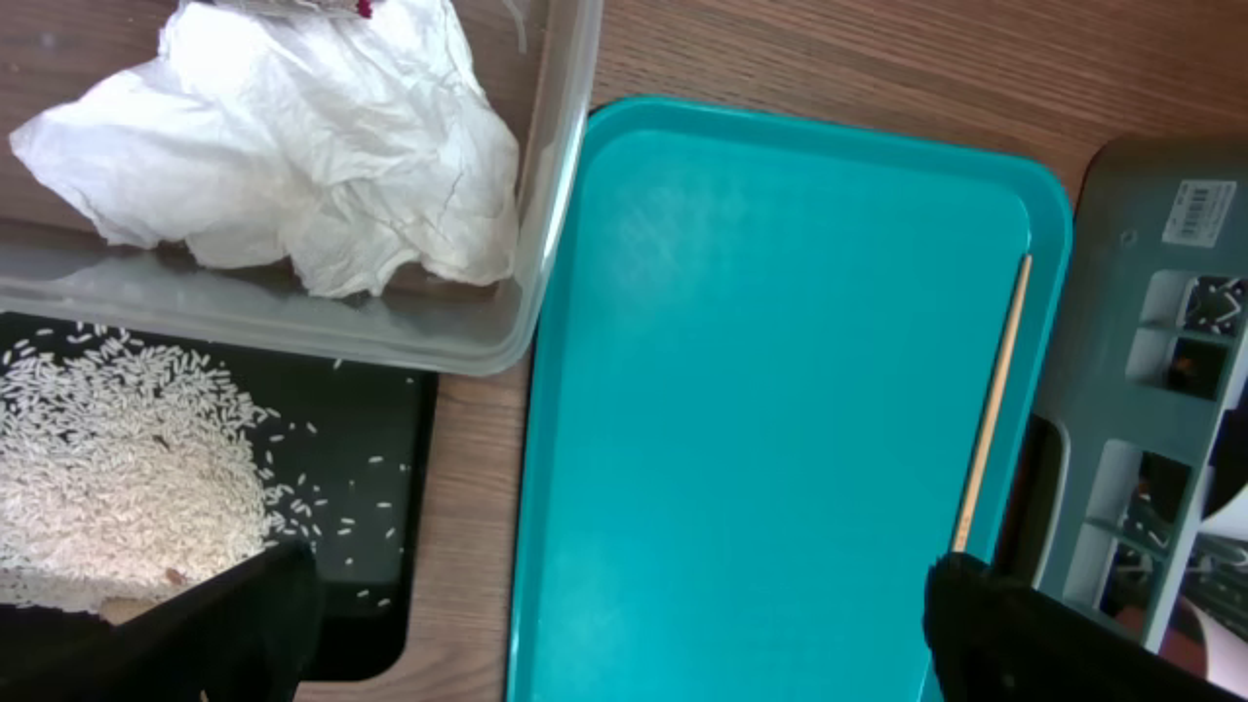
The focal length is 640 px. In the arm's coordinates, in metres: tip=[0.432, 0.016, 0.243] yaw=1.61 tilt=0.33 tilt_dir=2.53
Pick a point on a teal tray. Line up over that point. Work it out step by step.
Teal tray: pixel (790, 250)
Spot straight below the gripper: (527, 329)
Gap right in the picture ≈ 0.144 m
Gap up in the picture ≈ 0.040 m
Picture right, in the arm's axes = (cos(yaw), sin(yaw)) = (cos(1.61), sin(1.61)) = (-0.039, 0.999)
Picture up, in the arm's axes = (-sin(yaw), cos(yaw)) = (-0.999, -0.039)
Move = gap right × picture right + gap up × picture up = 0.144 × (-0.039, 0.999) + 0.040 × (-0.999, -0.039) = (-0.046, 0.142) m
New position = tip + move = (0.432, 0.016) + (-0.046, 0.142) = (0.386, 0.158) m
Length of the move = √((-0.046)² + 0.142²) = 0.149 m
Already lined up (within 0.02 m)? 0.149 ≥ 0.02, so no
